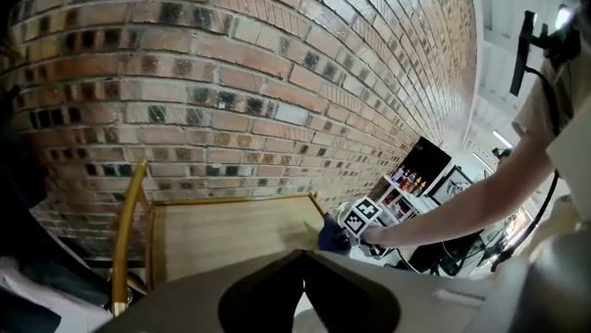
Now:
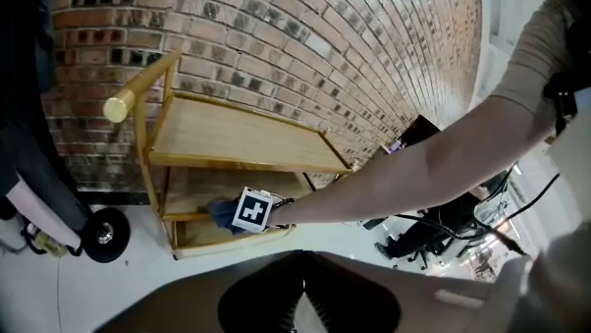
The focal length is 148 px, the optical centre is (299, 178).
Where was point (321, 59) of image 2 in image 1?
[298, 127]
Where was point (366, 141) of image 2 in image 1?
[366, 178]
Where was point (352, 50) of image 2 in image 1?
[334, 106]
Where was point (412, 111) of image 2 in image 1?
[413, 136]
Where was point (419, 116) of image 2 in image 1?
[421, 138]
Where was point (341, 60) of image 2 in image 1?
[322, 120]
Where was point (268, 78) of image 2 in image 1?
[244, 161]
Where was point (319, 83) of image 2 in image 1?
[302, 150]
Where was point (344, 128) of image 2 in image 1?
[338, 176]
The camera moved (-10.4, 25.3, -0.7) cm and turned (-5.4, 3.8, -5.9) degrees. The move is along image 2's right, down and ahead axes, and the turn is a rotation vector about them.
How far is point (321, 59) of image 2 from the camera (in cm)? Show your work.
Same point in image 1: (298, 127)
Lens distortion: too large to triangulate
Depth ≈ 50.6 cm
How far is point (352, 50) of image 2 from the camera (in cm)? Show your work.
Same point in image 1: (334, 106)
Lens distortion: too large to triangulate
Depth ≈ 51.0 cm
